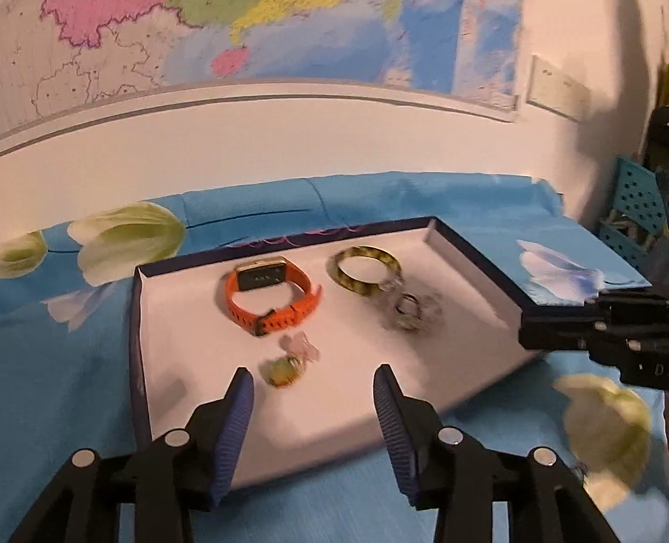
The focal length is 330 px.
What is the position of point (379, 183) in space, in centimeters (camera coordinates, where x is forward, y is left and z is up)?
(38.3, -5.5, 10.6)

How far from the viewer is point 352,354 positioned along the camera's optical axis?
0.221 m

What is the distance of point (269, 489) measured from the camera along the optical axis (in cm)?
13.9

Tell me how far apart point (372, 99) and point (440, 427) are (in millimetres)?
348

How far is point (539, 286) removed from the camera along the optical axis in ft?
1.032

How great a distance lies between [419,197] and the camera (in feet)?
1.343

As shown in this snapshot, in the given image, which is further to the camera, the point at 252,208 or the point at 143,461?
the point at 252,208

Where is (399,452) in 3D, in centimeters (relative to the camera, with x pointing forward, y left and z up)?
(8.2, -1.9, -5.1)

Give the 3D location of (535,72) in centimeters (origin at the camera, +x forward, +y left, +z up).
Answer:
(39.0, -33.3, 32.9)

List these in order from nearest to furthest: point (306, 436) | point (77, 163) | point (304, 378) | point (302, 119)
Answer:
point (306, 436) < point (304, 378) < point (77, 163) < point (302, 119)

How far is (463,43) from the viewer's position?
0.327m

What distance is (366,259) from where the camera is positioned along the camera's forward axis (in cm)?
31.1

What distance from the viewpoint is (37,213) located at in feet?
0.759

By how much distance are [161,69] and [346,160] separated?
225 millimetres

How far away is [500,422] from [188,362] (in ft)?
0.704

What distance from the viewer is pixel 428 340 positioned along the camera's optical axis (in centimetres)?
23.9

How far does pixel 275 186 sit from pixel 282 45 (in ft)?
0.494

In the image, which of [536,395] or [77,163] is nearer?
[536,395]

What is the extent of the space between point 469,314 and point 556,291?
140 mm

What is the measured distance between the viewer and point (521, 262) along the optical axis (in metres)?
0.351

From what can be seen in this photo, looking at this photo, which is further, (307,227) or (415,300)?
(307,227)

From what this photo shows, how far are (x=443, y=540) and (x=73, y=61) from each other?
37.1 centimetres

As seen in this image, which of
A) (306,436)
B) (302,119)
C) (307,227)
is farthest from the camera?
(307,227)
